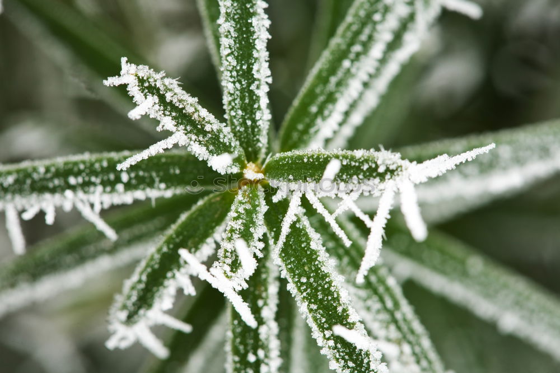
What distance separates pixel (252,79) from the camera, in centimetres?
8.7 centimetres
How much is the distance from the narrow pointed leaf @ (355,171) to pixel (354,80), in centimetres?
2.0 centimetres
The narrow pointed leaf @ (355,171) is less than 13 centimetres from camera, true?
yes
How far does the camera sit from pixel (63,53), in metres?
0.117 metres
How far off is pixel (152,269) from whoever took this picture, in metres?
0.090 metres
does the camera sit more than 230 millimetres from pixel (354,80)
no
